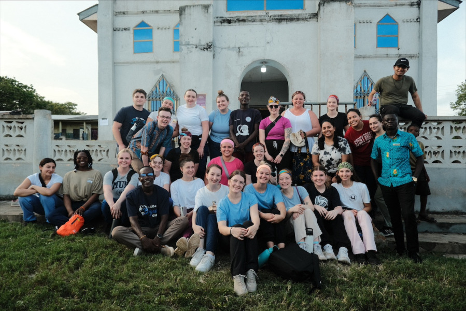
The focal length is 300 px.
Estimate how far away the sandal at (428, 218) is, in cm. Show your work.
Endpoints: (418, 216), (436, 220)
True span ≈ 33.0 cm
Span in the image = √((436 - 418)² + (220 - 216)²) = 18 px
Distance = focal length · true span / span in the image = 300 · 33.0 / 18 = 550.0 cm
